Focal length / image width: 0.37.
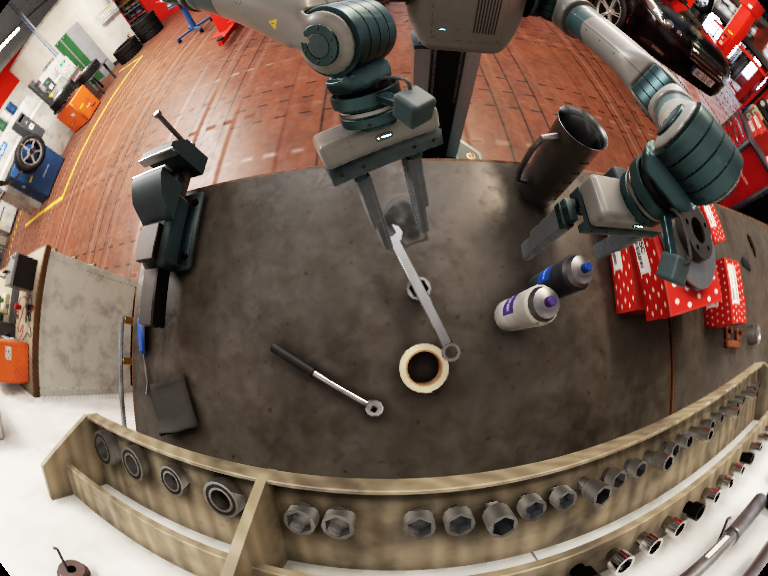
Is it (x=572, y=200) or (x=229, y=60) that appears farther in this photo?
(x=229, y=60)

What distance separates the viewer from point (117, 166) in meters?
1.94

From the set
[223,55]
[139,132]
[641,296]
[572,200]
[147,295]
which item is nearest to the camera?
[572,200]

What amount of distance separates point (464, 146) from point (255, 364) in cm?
141.0

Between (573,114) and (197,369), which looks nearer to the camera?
(573,114)

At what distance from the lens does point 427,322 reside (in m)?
0.54

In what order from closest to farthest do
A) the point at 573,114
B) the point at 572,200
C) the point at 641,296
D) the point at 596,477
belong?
the point at 572,200
the point at 596,477
the point at 573,114
the point at 641,296

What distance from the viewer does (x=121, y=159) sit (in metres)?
1.96

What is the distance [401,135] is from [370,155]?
0.04m

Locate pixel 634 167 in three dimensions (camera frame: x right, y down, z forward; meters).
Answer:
(0.229, -0.110, 0.172)

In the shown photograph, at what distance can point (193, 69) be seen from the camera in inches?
86.50

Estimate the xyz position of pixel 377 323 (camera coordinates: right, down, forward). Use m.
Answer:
(-0.013, 0.069, 0.547)

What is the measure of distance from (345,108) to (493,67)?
2599 mm

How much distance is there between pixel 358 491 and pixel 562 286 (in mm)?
439

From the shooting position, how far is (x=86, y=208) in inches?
74.01

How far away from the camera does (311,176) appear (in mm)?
628

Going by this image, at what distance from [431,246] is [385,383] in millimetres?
288

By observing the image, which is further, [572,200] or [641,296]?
[641,296]

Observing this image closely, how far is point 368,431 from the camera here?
0.50 m

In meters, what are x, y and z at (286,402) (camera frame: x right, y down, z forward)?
(-0.198, 0.232, 0.523)

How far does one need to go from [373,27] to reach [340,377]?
0.54 metres

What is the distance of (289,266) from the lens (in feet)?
1.91

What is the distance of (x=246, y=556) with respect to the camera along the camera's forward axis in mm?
204
